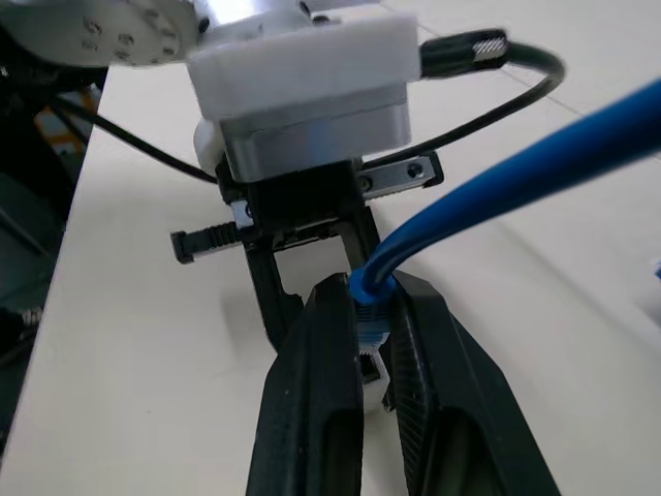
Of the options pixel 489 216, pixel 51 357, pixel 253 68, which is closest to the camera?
pixel 489 216

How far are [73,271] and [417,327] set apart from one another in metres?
0.224

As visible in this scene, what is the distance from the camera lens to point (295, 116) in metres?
0.092

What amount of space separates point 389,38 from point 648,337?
0.171 meters

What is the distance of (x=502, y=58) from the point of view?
0.351 ft

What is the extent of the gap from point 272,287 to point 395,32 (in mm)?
86

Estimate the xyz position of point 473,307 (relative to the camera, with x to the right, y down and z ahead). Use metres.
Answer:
(0.068, 0.027, 0.185)

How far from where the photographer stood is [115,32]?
0.167 m

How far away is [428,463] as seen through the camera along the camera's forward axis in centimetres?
6.3

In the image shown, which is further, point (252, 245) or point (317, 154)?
point (252, 245)

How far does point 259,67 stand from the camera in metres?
0.083

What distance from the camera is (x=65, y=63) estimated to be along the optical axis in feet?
0.598

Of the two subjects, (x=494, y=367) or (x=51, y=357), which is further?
(x=51, y=357)

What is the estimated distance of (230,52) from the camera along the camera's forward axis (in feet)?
0.264

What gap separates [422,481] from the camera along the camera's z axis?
0.065 meters

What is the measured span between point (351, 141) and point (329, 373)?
5.7 centimetres

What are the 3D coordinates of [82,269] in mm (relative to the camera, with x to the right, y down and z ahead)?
(-138, 12, 229)

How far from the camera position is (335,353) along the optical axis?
66mm

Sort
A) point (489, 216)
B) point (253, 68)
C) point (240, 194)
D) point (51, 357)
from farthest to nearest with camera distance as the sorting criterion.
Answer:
point (51, 357)
point (240, 194)
point (253, 68)
point (489, 216)

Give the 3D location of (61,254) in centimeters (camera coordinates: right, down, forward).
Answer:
(-15.7, 0.4, 24.0)

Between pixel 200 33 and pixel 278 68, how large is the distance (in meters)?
0.100

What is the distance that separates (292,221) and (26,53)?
0.149m

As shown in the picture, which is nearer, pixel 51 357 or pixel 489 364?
pixel 489 364
